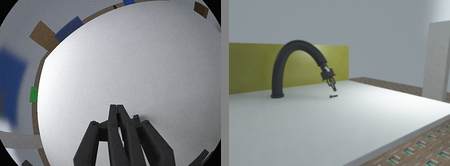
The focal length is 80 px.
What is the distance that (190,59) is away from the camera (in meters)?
0.121

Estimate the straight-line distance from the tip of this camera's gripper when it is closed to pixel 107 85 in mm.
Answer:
86

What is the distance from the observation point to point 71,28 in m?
1.317

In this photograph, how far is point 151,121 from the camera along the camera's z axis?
0.125 m

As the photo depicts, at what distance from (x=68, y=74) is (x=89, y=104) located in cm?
15.6

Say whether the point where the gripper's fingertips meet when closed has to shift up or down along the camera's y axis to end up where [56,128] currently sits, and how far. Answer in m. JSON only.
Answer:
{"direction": "down", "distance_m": 0.133}

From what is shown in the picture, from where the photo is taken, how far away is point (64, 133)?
18.8cm

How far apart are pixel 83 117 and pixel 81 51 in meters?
0.248

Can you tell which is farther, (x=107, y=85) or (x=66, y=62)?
(x=66, y=62)

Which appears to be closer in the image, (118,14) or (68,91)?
(68,91)

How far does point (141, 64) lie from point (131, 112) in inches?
4.53

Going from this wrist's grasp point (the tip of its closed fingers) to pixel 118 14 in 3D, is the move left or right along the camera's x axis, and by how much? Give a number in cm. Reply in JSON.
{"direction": "right", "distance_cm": 3.5}

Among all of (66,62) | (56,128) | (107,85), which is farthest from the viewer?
(66,62)

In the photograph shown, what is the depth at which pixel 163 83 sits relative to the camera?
0.140 metres

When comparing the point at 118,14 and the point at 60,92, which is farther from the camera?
the point at 118,14

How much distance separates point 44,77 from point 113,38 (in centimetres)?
48.7

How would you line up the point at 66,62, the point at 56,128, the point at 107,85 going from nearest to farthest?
the point at 107,85 < the point at 56,128 < the point at 66,62

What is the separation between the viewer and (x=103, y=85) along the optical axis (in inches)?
7.55

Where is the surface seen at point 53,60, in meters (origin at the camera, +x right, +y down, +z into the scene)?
(-0.382, -0.150, 0.397)

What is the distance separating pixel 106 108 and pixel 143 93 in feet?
0.289

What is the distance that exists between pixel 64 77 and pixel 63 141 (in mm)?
246

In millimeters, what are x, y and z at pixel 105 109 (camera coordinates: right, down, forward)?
(-12, 61, 170)

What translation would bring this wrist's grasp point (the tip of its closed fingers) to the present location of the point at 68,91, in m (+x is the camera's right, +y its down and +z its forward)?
(-0.151, -0.011, 0.125)

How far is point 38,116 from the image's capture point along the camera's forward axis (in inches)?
11.42

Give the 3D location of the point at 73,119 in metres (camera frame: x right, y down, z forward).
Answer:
(-0.110, 0.107, 0.192)

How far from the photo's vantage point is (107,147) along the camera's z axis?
0.444 ft

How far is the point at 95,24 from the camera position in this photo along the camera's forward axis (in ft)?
1.116
